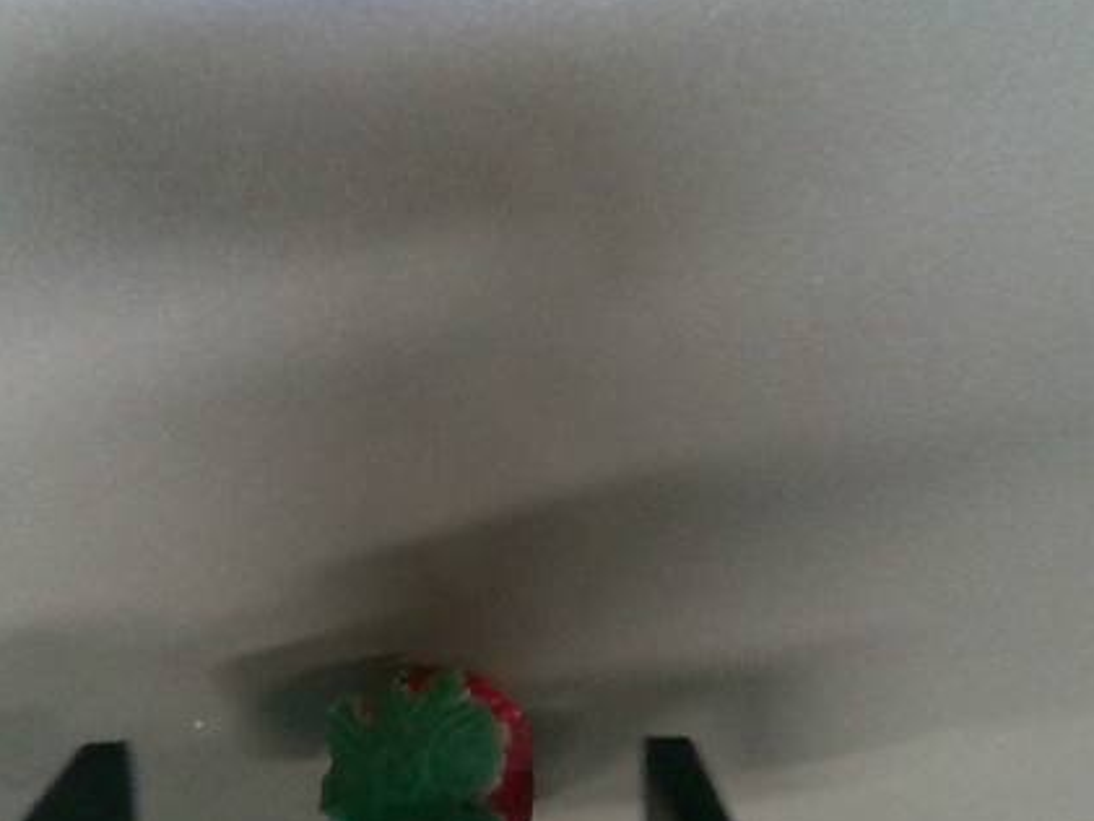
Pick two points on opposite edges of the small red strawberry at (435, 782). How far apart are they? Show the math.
True size ≈ 3.2 cm
Edges: (323, 782), (531, 782)
Size in pixels = 531 − 323 = 208 px
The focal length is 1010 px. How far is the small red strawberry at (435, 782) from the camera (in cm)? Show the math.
Depth = focal length × true size / size in pixels = 1010 × 3.2 / 208 = 15.5 cm
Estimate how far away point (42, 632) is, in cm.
15.6
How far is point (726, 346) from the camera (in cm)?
13.5
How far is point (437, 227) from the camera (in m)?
0.13
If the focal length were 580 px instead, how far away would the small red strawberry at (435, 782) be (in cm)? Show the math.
Depth = focal length × true size / size in pixels = 580 × 3.2 / 208 = 8.9 cm
